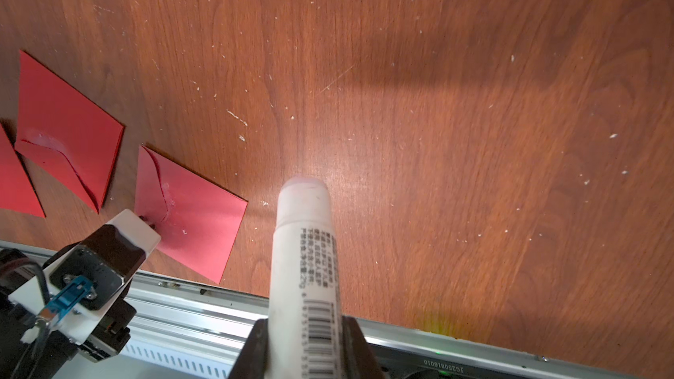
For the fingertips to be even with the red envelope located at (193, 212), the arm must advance 6 in.
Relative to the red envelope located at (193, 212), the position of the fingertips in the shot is lower.
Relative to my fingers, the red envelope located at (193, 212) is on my left.
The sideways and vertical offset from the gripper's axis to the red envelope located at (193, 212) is 4 in left and 2 in down.
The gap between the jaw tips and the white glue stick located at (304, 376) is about 1 in.
